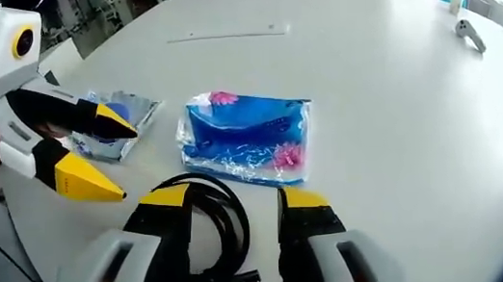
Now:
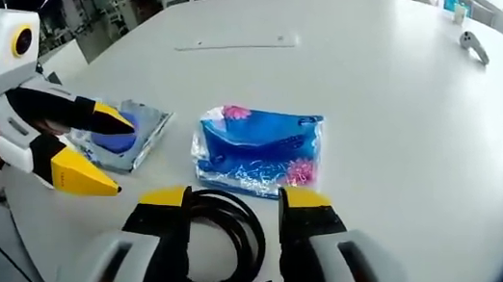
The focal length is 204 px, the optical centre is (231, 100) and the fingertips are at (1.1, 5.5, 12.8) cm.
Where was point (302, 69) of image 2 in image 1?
[291, 56]
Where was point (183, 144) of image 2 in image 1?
[170, 131]
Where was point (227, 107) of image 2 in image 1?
[215, 93]
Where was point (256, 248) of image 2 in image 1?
[241, 235]
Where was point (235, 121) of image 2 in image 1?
[222, 107]
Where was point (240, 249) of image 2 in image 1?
[224, 235]
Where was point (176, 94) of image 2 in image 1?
[167, 84]
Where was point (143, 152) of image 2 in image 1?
[131, 140]
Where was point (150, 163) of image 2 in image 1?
[139, 151]
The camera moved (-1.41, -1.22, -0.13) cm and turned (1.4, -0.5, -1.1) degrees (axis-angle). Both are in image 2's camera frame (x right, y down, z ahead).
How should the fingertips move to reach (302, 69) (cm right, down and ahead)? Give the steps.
In image 1: (291, 56)
Lens distortion: small
Corrected for the turn = (291, 56) rotated by (-1.4, 0.5, 1.1) degrees = (293, 62)
Shift in x = 293 - 302 = -9 px, too small to triangulate
Depth ~ 32.7 cm
Right of the camera ~ 11.9 cm
Down from the camera ~ -5.1 cm
Offset = (right, down, depth) - fingertips = (11.9, -5.1, 32.7) - (1.1, 5.5, 12.8) = (10.8, -10.6, 19.9) cm
Between the fingers? no
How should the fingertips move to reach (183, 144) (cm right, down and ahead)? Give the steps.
In image 1: (170, 131)
Lens distortion: small
Corrected for the turn = (170, 131) rotated by (-1.4, 0.5, 1.1) degrees = (171, 135)
Shift in x = 171 - 183 = -12 px
Pixels from centre = 171 - 231 = -60 px
Depth = (focal length * move right - pixels from centre * move ahead) / shift = (204 * (-1.41) - (-60) * (-0.13)) / (-12) = (-287.64 - 7.8) / (-12) = -295.44 / (-12) = 24.6 cm
Right of the camera ~ -6.1 cm
Down from the camera ~ 5.6 cm
Offset = (right, down, depth) - fingertips = (-6.1, 5.6, 24.6) - (1.1, 5.5, 12.8) = (-7.2, 0.1, 11.8) cm
Between the fingers? no
